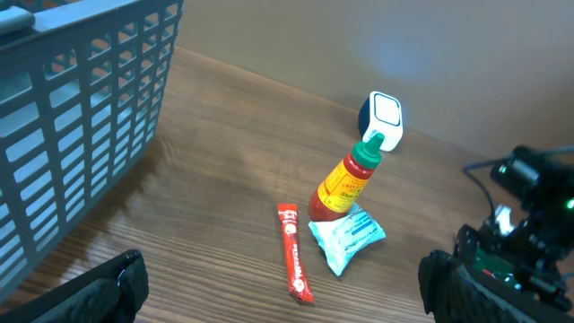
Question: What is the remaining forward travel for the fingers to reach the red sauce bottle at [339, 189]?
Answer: 298mm

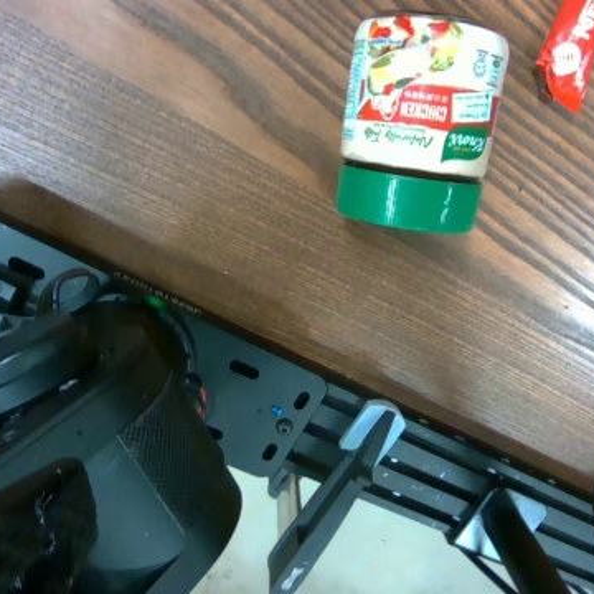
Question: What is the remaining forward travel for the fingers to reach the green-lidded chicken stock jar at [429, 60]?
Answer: 156mm

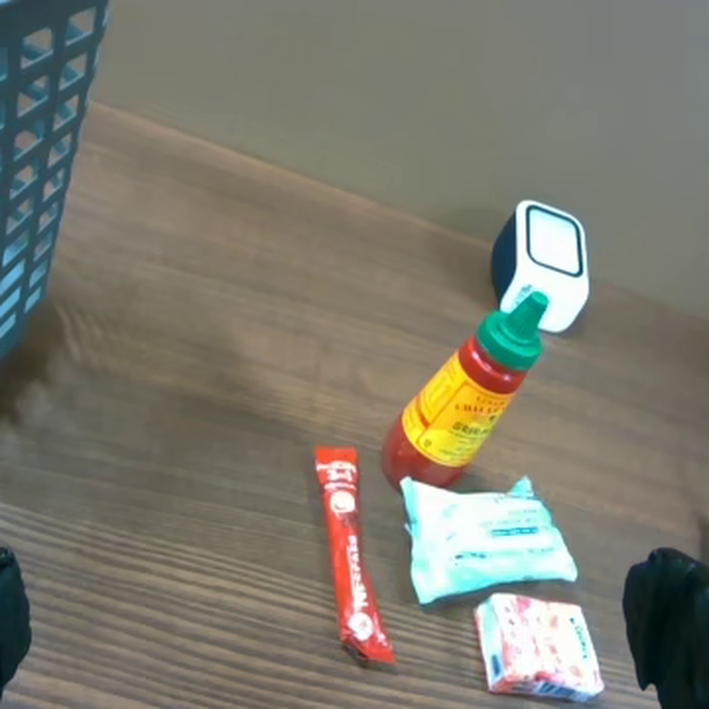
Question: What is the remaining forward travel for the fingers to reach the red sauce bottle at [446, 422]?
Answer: 299mm

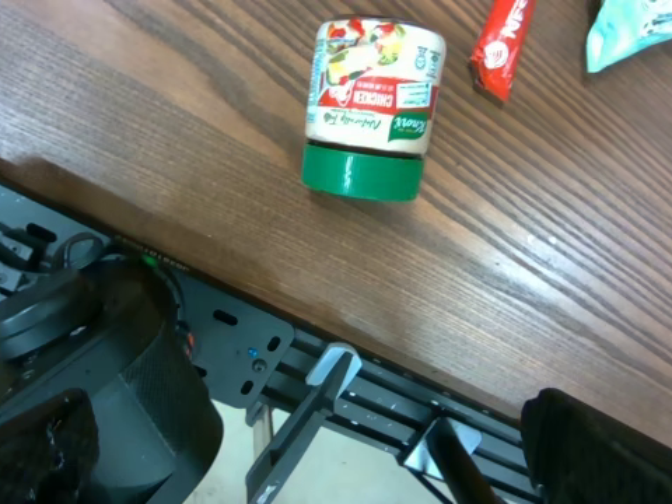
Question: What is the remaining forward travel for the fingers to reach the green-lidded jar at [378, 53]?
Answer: 157mm

